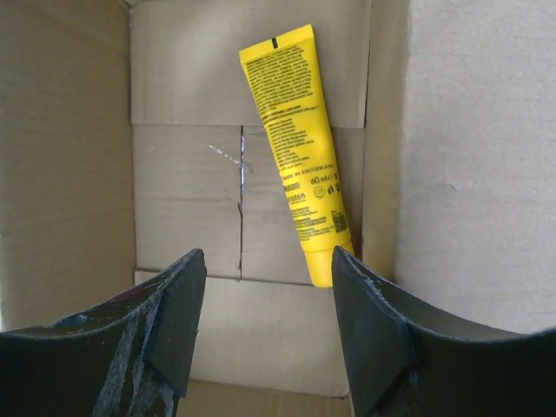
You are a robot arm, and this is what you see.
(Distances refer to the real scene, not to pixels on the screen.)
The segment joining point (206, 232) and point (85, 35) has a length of 133 millimetres.
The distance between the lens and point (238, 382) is 250 millimetres.
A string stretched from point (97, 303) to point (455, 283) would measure 197 millimetres.
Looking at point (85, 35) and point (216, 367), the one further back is point (216, 367).
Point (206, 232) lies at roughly 235 millimetres from the camera.
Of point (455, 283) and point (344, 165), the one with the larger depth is point (344, 165).
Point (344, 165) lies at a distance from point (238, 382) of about 174 millimetres.
